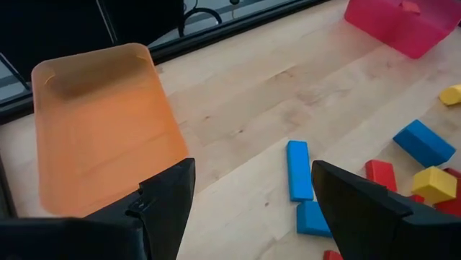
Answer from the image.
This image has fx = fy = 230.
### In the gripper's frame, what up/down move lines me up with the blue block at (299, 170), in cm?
8.5 cm down

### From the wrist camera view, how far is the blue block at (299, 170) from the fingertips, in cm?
19.2 cm

